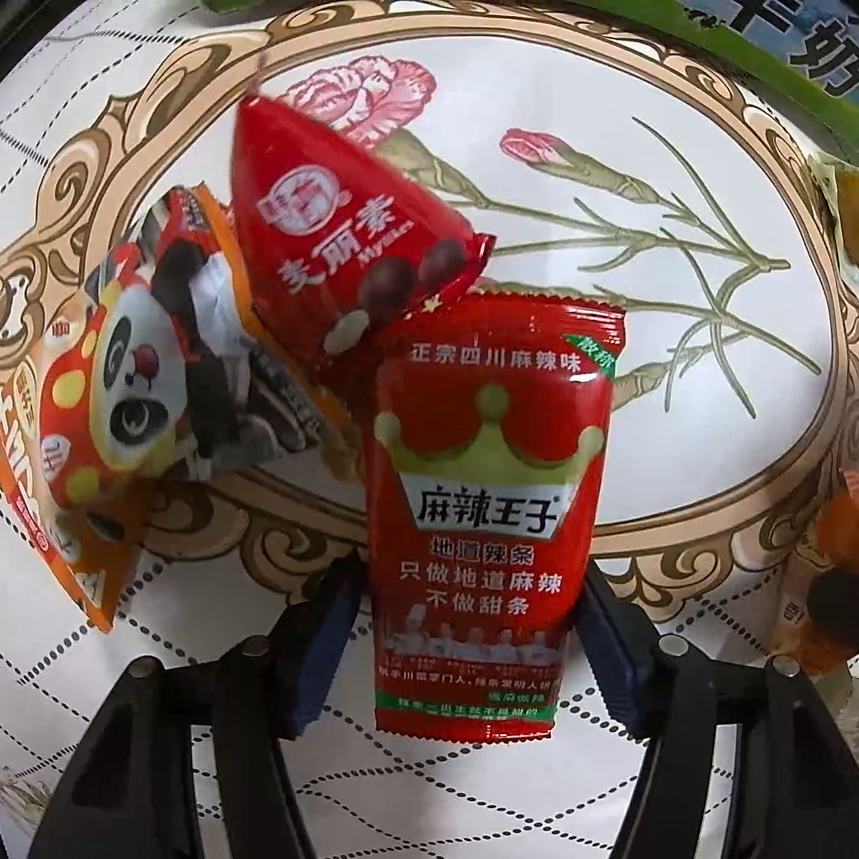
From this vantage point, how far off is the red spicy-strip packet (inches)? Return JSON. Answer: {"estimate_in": 3.3}
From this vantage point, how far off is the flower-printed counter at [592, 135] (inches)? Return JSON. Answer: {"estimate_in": 4.0}
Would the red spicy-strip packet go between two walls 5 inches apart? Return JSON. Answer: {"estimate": true}
